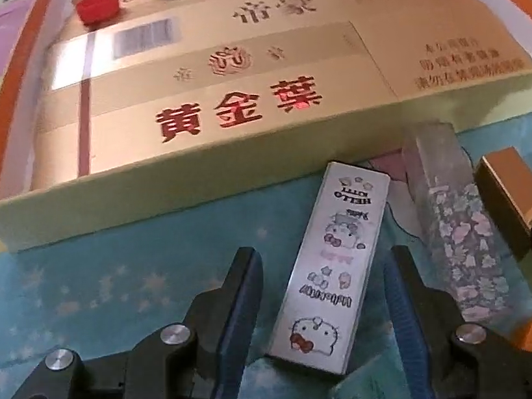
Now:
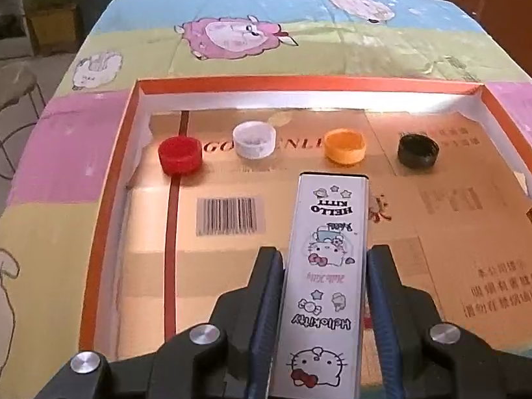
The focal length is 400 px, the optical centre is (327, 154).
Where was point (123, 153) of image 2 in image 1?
[42, 19]
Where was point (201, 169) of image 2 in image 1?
[119, 14]
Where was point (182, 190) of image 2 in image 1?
[100, 31]
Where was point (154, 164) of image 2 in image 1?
[75, 23]
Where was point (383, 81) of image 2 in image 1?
out of view
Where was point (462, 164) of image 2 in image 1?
out of view
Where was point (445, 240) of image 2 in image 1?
[380, 23]
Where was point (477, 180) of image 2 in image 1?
out of view
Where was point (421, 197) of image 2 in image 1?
out of view
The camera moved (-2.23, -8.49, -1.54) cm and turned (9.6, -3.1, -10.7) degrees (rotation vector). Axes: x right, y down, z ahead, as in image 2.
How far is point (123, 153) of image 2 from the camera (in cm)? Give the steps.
Match in image 1: (42, 19)
Lens distortion: too large to triangulate
Depth by eye ~ 23.7 cm
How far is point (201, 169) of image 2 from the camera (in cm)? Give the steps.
Match in image 1: (119, 14)
Lens distortion: too large to triangulate
Depth by eye ~ 25.8 cm
